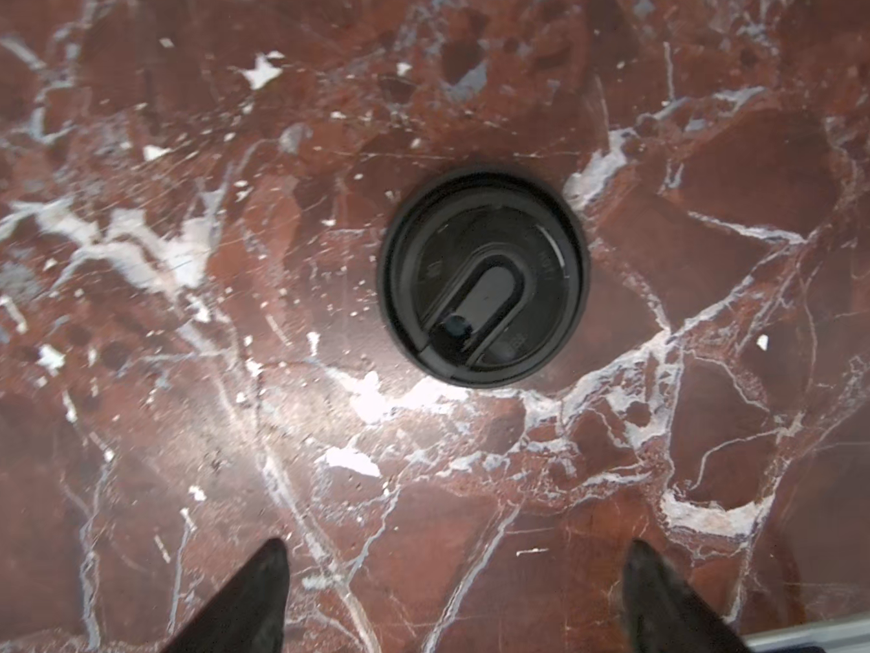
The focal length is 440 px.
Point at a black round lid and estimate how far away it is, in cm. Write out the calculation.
Pixel: (481, 277)
Edge pixels: (384, 240), (580, 315)
Span in pixels = sqrt((580 - 384)^2 + (315 - 240)^2) = 210 px
Physical span: about 8.7 cm
Depth = focal length * physical span / span in pixels = 440 * 8.7 / 210 = 18.2 cm
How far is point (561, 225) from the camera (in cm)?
17.4
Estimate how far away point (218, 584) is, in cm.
22.1
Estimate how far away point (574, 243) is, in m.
0.179
